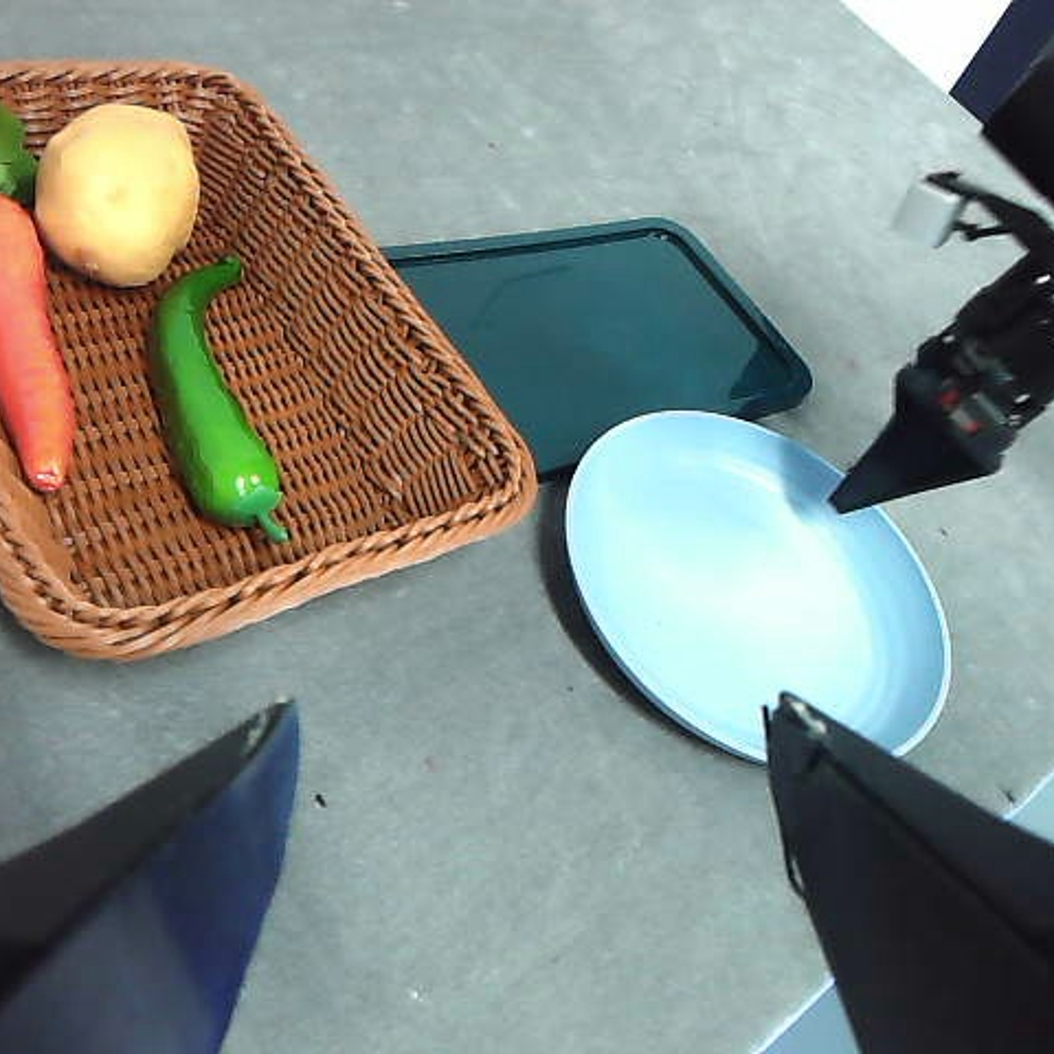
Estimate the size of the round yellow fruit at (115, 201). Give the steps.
Physical span ≈ 7.9 cm
Edge pixels: (102, 282), (131, 106)
Span in pixels = √((131 − 102)² + (282 − 106)²) = 178 px
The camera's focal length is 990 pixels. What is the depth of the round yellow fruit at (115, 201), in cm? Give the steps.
Depth = focal length × physical span / span in pixels = 990 × 7.9 / 178 = 43.9 cm
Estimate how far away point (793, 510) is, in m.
0.53
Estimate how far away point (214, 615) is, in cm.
31.1
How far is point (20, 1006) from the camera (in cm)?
7.1
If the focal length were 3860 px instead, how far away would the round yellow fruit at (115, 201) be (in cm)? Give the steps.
Depth = focal length × physical span / span in pixels = 3860 × 7.9 / 178 = 171.3 cm
